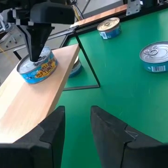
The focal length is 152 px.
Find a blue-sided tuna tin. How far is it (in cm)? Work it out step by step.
Position in the image: (36, 70)
Edges: (21, 75), (54, 57)
Apparent size = √((54 − 21)² + (75 − 57)²) = 38 px
Physical size ≈ 7.9 cm
Distance from the camera = focal length × physical size / apparent size = 152 × 7.9 / 38 = 31.6 cm
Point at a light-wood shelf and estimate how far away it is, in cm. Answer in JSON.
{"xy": [31, 99], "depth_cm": 28.2}
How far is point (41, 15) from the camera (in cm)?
21.3
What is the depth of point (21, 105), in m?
0.285
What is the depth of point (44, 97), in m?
0.268
